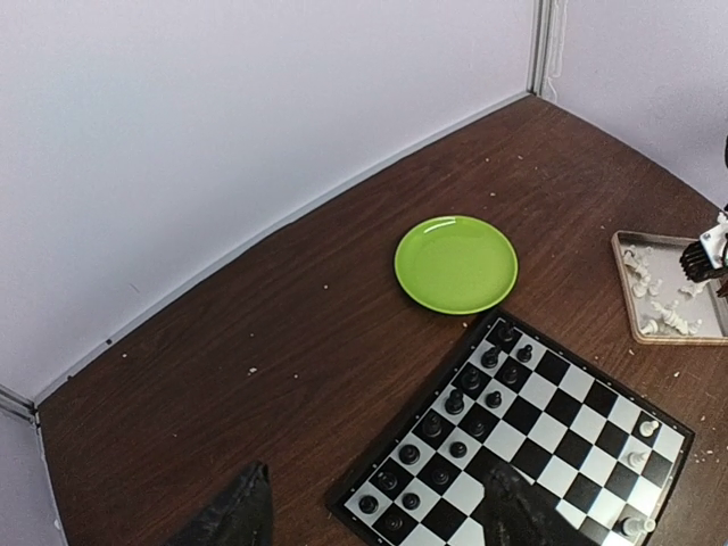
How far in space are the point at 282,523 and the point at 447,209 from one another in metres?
0.45

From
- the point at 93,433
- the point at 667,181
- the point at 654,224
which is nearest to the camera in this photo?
the point at 93,433

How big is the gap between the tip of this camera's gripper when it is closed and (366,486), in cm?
27.0

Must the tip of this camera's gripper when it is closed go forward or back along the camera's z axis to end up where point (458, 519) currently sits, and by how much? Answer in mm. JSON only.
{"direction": "forward", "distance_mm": 203}

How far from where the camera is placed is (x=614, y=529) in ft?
0.85

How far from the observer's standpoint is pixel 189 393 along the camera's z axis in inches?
16.41

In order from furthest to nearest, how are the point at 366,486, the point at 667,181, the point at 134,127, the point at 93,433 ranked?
the point at 667,181 → the point at 93,433 → the point at 134,127 → the point at 366,486

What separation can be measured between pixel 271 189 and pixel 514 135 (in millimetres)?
432

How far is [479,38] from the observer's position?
57.6 cm

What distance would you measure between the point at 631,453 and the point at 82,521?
2.103 feet

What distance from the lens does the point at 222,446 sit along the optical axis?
0.38m

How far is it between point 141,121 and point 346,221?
31.0 centimetres

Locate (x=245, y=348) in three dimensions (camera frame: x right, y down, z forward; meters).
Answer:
(-0.157, 0.078, 0.444)

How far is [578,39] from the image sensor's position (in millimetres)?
590

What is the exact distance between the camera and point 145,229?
1.457 feet

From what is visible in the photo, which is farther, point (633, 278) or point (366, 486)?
point (633, 278)

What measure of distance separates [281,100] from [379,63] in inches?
6.41

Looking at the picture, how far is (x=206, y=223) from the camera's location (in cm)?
50.2

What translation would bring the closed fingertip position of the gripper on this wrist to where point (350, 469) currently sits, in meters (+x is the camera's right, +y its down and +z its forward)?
(-0.024, 0.130, 0.257)

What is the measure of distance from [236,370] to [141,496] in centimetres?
19.9

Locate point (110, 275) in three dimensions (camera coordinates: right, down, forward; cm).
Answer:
(-36.5, -1.2, 44.6)

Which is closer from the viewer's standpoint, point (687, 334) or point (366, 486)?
point (366, 486)

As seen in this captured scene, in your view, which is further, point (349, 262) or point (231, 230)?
point (231, 230)

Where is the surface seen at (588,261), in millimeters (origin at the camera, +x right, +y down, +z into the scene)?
(284, -31, 454)

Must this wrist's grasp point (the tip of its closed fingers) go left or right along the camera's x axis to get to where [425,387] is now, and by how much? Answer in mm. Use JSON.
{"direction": "right", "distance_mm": 53}

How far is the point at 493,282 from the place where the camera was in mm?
447

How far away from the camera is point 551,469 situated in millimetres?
308
